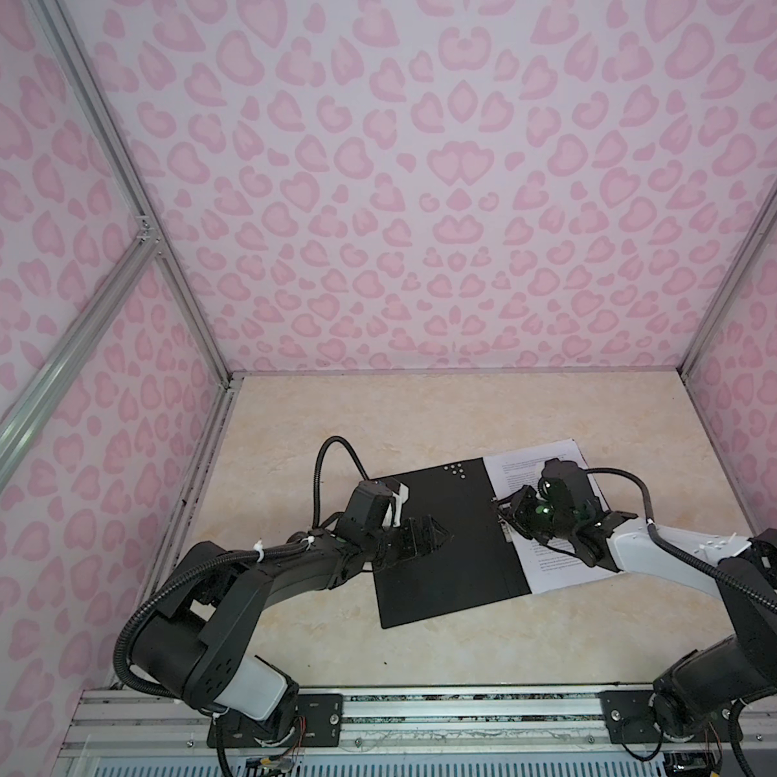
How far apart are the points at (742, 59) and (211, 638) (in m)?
1.087
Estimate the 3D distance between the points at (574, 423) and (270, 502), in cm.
70.0
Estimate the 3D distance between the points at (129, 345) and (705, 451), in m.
1.211
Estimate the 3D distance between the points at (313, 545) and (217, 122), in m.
0.733
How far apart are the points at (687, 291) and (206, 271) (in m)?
1.066
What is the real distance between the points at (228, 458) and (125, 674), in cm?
68.4
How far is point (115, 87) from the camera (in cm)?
78.6
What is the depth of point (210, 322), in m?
1.147
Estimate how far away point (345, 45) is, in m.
0.760
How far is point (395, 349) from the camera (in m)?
1.220
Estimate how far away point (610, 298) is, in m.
1.117
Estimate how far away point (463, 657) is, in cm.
81.1
